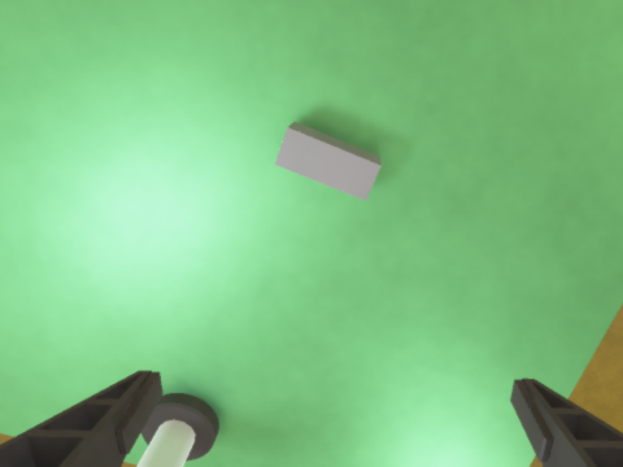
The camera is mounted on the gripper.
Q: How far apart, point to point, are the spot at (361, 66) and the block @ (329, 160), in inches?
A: About 3.5 in, straight-line.
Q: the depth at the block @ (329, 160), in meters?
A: About 0.392 m from the camera.
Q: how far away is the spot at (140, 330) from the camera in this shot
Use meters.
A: I'd say 0.528 m.
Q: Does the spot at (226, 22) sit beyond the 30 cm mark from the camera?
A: Yes.
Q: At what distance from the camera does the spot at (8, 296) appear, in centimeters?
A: Looks like 53.1 cm.
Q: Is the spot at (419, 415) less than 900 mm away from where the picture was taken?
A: Yes.
